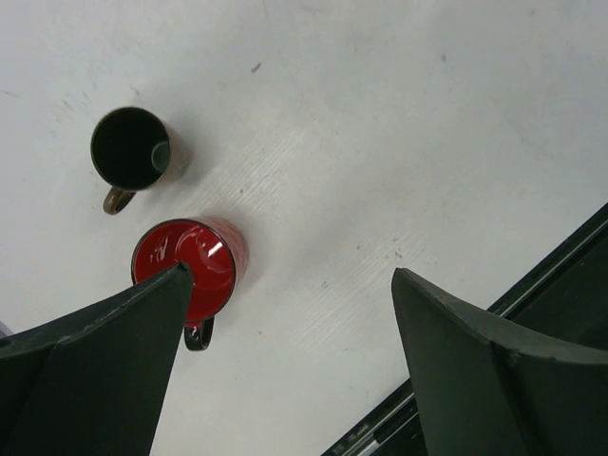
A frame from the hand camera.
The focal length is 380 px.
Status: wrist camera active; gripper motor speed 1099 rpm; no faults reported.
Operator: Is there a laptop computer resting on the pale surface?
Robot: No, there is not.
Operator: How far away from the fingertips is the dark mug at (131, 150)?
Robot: 10 in
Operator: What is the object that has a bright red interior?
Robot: It is a mug with a handle.
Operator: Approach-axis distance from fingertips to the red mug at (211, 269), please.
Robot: 5 in
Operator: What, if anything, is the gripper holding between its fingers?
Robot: The gripper is not holding anything between its fingers.
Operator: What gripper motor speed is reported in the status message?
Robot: 1099 rpm
